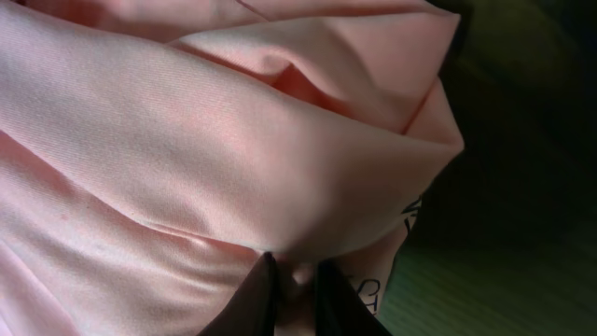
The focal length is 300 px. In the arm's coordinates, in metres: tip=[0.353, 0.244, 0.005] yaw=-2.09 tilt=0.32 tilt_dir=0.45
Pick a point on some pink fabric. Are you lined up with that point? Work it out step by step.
Pink fabric: pixel (214, 140)
Going straight down, the gripper lands at: (294, 278)
Offset right in the image ~ -0.026 m
Offset up in the image ~ 0.043 m
Image right, in the arm's axes = (cos(yaw), sin(yaw)) = (cos(-2.09), sin(-2.09)) = (-0.496, -0.868)
Image up, in the arm's axes = (-sin(yaw), cos(yaw)) = (0.868, -0.496)
Move = offset right * image right + offset up * image up = -0.026 * (-0.496, -0.868) + 0.043 * (0.868, -0.496) = (0.050, 0.001) m
Target = tip + move = (0.353, 0.244) + (0.050, 0.001) = (0.403, 0.245) m
Distance to move = sqrt(0.050**2 + 0.001**2) = 0.050 m
Lined up (within 0.02 m)? 0.050 >= 0.02, so no
